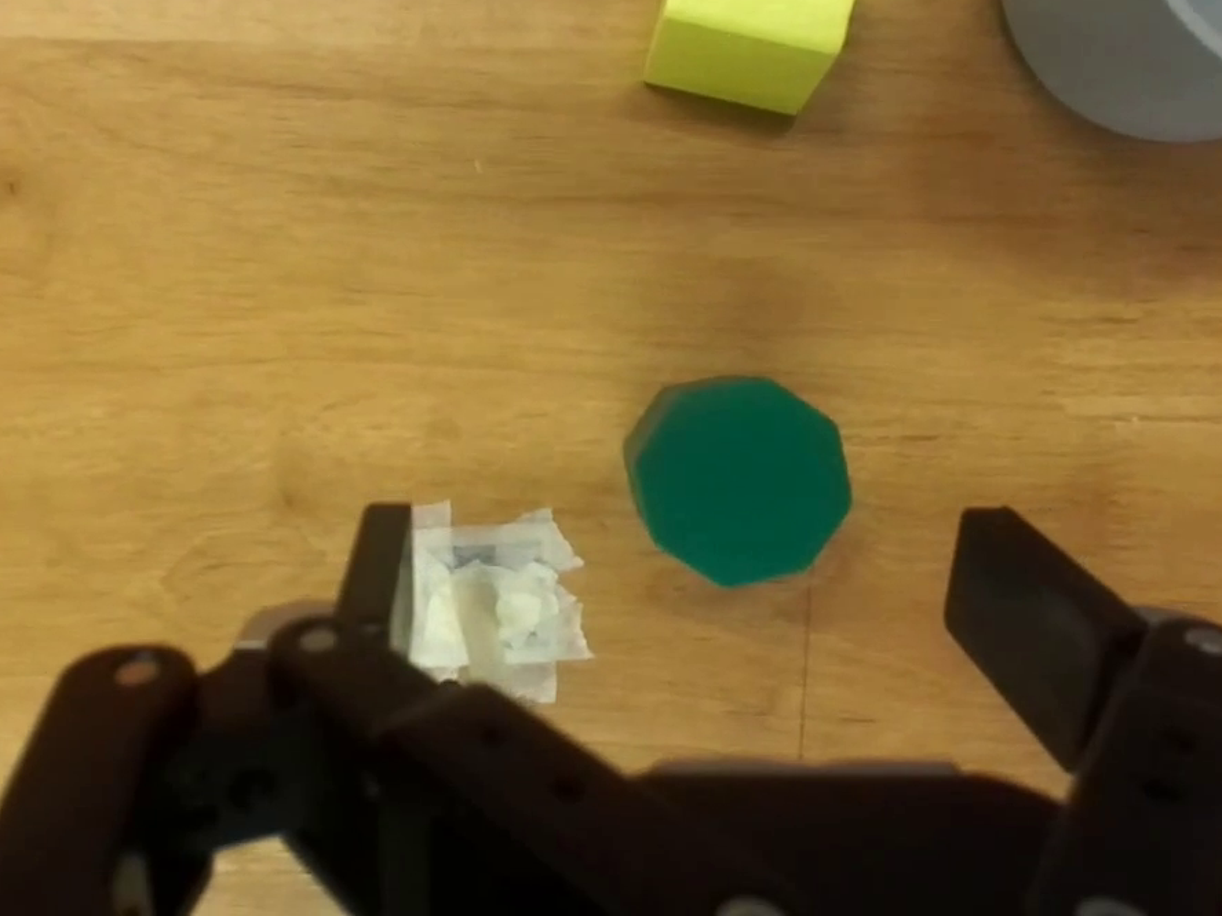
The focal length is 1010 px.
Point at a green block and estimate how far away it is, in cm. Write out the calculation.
Pixel: (741, 482)
Opposite edges: (635, 501), (845, 457)
Apparent size = √((845 − 635)² + (501 − 457)²) = 215 px
Physical size ≈ 3.8 cm
Depth = focal length × physical size / apparent size = 1010 × 3.8 / 215 = 17.9 cm
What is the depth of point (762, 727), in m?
0.225
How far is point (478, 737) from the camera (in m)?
0.091
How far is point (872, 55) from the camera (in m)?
0.214
